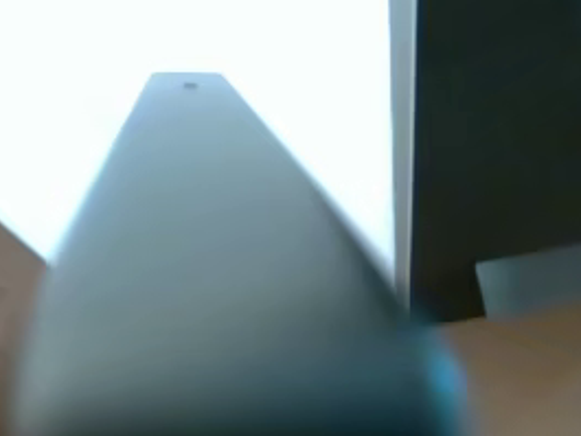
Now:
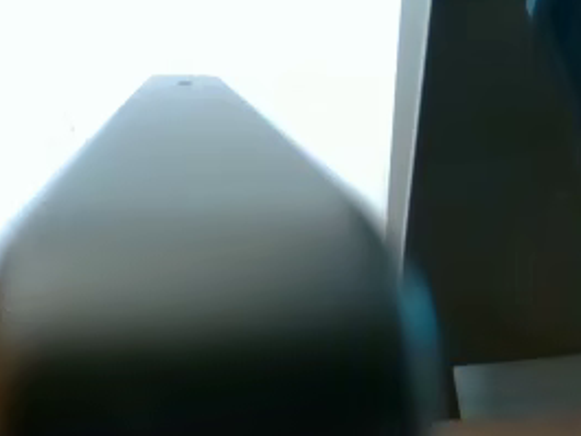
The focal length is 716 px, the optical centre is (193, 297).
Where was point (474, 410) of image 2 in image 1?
[499, 306]
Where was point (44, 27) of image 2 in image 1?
out of view
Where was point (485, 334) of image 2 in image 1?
[505, 227]
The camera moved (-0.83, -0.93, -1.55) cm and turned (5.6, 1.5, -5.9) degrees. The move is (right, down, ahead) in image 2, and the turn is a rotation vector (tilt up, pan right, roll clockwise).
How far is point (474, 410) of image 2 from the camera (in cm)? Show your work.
In image 1: (499, 306)
Lens distortion: small
With the camera's turn undone = (499, 306) rotated by (-5.6, -1.5, 5.9) degrees = (473, 406)
Parallax in y = 406 − 410 = -4 px, too small to triangulate
Depth ≈ 111.2 cm
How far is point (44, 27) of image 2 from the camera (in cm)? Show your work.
In image 1: out of view, so can't triangulate
Depth ≈ 40.6 cm
